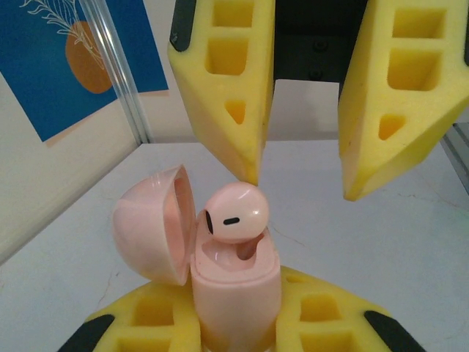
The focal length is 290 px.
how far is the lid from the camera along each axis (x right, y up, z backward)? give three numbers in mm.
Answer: (-16, -8, -58)
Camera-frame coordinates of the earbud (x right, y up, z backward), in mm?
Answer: (0, -8, -66)
